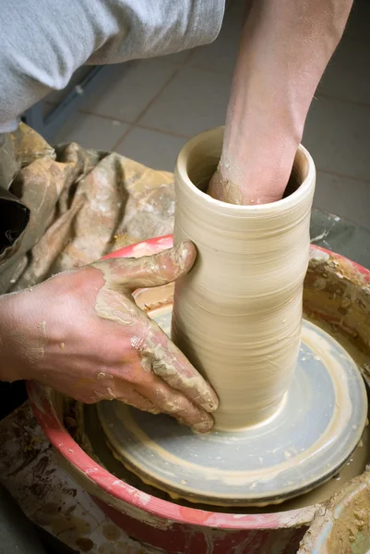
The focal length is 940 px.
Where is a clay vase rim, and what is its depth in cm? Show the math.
Pixel: (241, 208)
Edge pixels: (174, 169), (305, 195)
Size in the image = √((305 − 174)² + (195 − 169)²) = 134 px
Physical size ≈ 11.7 cm
Distance from the camera = focal length × physical size / size in the image = 940 × 11.7 / 134 = 82.1 cm
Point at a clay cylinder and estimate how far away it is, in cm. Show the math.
Pixel: (241, 285)
Edge pixels: (221, 127), (249, 424)
Size in the image = √((249 − 221)² + (424 − 127)²) = 298 px
Physical size ≈ 27.6 cm
Distance from the camera = focal length × physical size / size in the image = 940 × 27.6 / 298 = 87.1 cm
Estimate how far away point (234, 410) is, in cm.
95.0
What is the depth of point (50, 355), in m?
0.90
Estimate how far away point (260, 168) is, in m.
0.83
